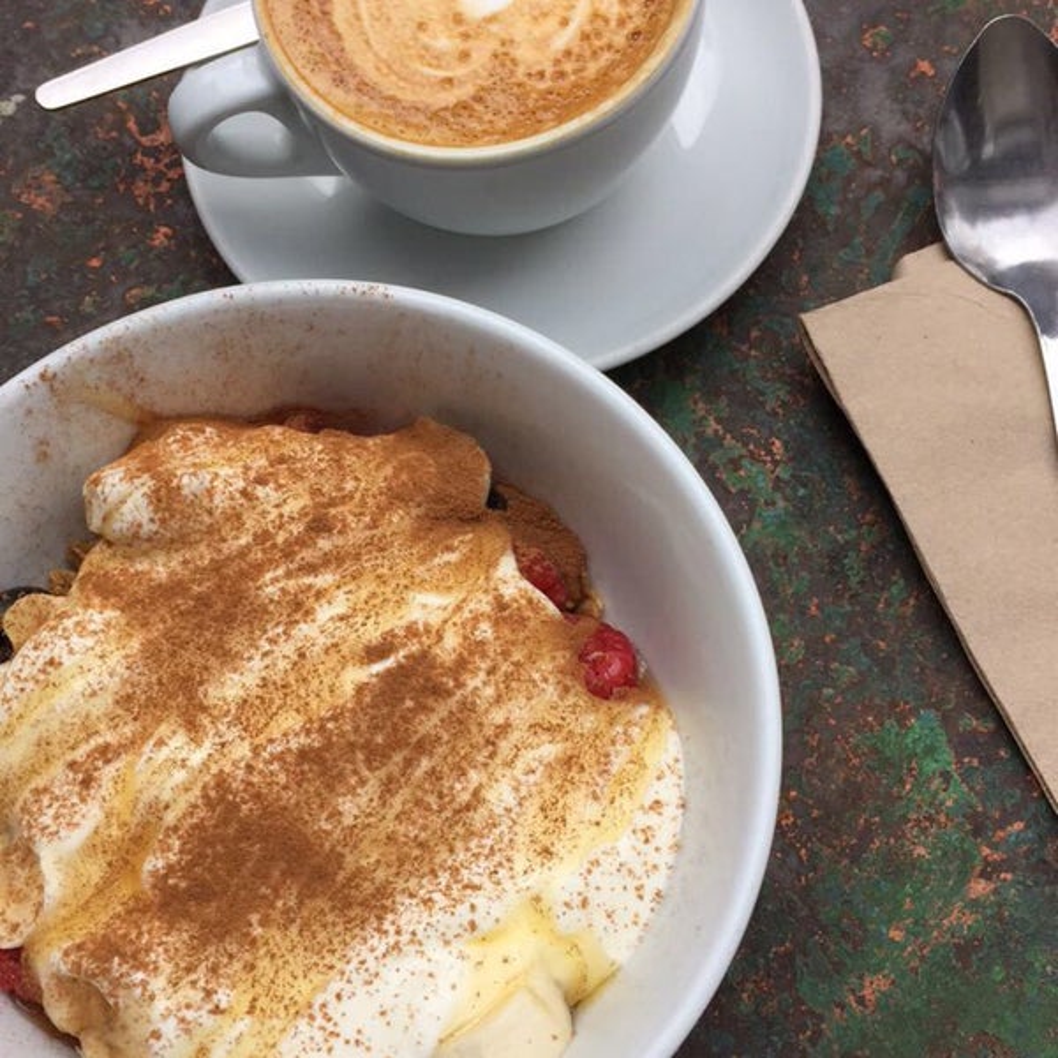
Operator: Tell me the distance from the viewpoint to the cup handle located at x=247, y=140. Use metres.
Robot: The depth is 0.477 metres.
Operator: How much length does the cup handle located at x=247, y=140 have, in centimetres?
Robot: My estimate is 3.9 centimetres.
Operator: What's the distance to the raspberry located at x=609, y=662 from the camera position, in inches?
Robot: Roughly 17.6 inches from the viewpoint.
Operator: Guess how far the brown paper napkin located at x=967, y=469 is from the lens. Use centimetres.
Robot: 49.1 centimetres.
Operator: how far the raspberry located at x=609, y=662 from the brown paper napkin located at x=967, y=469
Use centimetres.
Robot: 10.2 centimetres or so.
